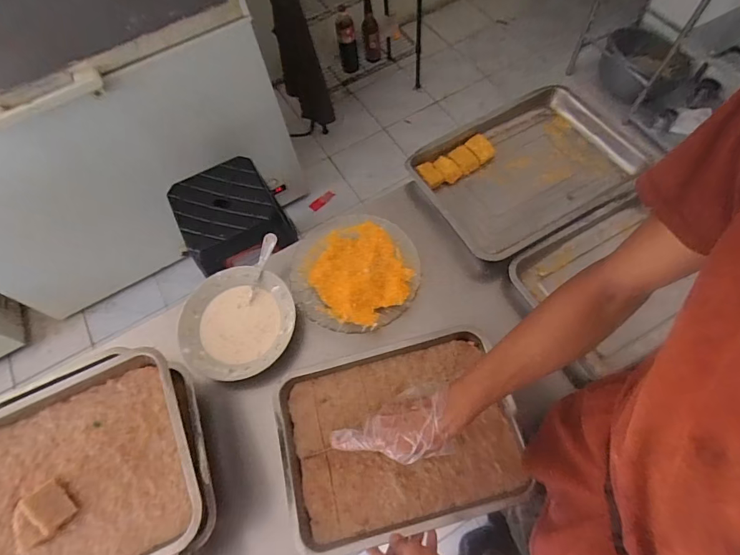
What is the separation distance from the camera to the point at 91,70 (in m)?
0.972

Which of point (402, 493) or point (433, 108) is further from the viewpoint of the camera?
point (433, 108)

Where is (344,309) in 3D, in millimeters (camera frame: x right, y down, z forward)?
(-43, 54, 690)

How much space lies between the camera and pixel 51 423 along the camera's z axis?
551 mm

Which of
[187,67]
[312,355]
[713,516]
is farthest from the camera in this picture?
[187,67]

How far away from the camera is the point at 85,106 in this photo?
104.4 centimetres

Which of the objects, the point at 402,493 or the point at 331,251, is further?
the point at 331,251

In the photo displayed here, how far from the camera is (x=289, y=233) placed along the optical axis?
123.1cm

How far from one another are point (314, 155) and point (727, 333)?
1.769 m

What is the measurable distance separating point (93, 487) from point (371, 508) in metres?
0.357

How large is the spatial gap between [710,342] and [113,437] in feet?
2.123

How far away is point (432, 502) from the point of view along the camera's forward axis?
0.570 metres

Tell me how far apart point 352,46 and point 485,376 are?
1730mm

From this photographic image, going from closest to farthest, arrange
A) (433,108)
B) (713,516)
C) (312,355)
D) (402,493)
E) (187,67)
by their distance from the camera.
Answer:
1. (713,516)
2. (402,493)
3. (312,355)
4. (187,67)
5. (433,108)

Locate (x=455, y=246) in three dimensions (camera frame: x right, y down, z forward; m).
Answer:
(0.156, -0.057, 0.747)

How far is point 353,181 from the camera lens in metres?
1.873

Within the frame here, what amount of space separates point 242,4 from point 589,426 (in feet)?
3.844

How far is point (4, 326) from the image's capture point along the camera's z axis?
4.770 ft

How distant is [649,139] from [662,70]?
29.0 centimetres

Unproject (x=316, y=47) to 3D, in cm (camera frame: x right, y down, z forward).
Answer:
(-21.2, -91.8, 163.7)

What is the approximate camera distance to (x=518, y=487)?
0.567 meters

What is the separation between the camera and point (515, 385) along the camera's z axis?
49.4 cm
